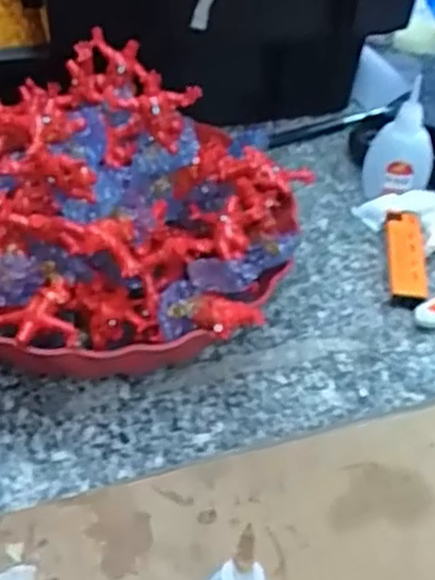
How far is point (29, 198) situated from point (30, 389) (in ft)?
0.352

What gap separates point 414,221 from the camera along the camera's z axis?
1.779ft

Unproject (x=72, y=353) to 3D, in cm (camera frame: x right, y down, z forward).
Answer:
(-7.3, 3.2, 39.6)

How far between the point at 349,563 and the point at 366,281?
0.671 feet

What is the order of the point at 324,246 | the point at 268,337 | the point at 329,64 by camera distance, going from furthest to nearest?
the point at 329,64, the point at 324,246, the point at 268,337

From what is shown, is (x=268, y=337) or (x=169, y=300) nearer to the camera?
(x=169, y=300)

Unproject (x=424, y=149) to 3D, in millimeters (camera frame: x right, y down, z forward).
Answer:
(147, -100, 557)

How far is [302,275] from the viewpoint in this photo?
527mm

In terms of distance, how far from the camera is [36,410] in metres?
0.430

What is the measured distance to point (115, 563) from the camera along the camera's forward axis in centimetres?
36.2

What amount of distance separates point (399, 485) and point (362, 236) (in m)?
0.206

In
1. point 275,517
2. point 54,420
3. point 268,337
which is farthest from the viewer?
point 268,337

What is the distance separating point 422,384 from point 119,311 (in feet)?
0.592

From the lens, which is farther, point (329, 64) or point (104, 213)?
point (329, 64)

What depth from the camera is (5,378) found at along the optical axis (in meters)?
0.445

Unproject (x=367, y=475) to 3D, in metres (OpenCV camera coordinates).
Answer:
(0.075, 0.092, 0.404)

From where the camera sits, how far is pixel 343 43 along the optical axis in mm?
604

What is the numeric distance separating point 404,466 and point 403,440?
15 mm

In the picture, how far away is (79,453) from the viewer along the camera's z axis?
41.3 centimetres

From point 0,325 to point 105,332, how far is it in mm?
57

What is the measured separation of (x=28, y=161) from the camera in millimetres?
385

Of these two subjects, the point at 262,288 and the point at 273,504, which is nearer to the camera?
the point at 273,504

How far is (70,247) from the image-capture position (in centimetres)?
39.6
